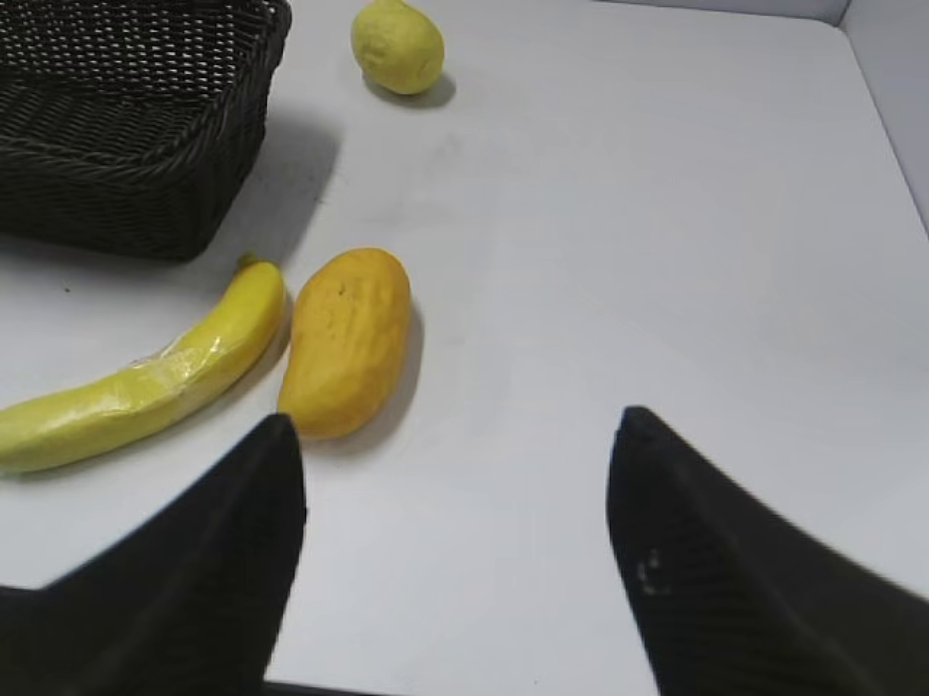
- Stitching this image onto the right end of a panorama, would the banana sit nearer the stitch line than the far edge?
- yes
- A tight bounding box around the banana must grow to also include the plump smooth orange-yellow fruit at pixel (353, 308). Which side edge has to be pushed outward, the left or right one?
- right
